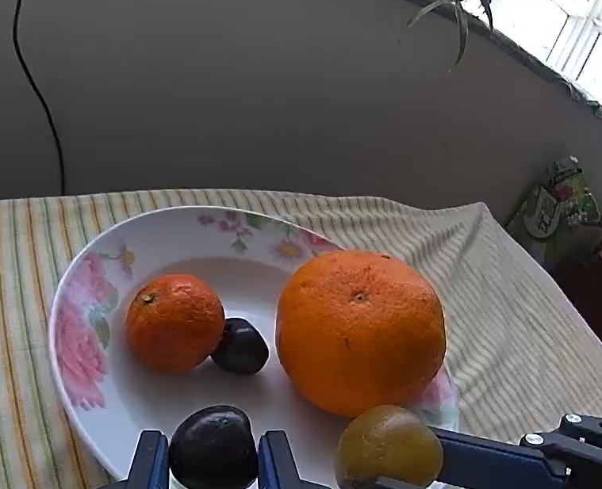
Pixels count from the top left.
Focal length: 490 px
* **true distance the surface at (519, 32) to the surface at (568, 55) (cm):** 33
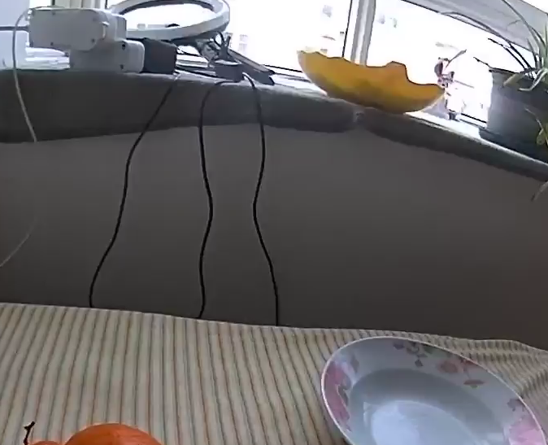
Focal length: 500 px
* **true distance the surface at (89, 113) to the surface at (222, 258) (cm):** 22
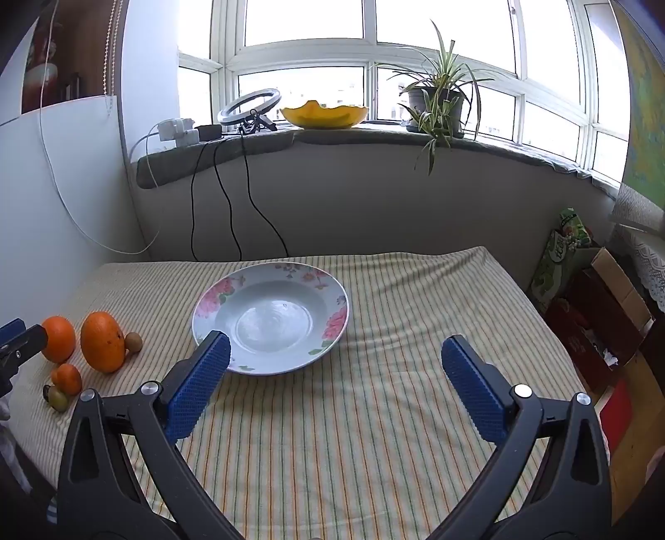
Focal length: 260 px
* **true distance the surface at (503, 283) to the surface at (287, 77) (cm):** 124
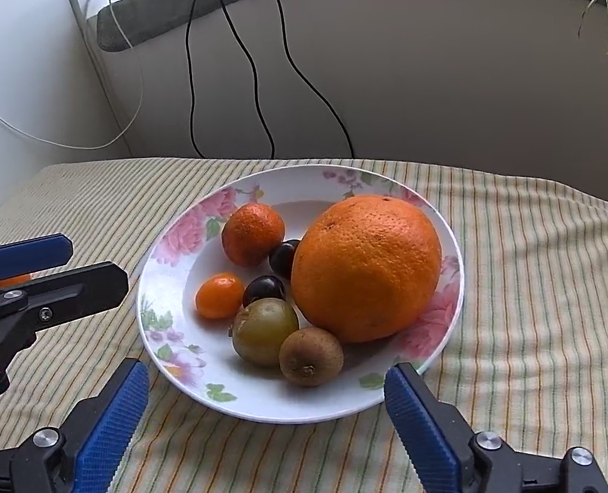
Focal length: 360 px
* **true distance the surface at (362, 474) to the surface at (271, 318) (cm):** 8
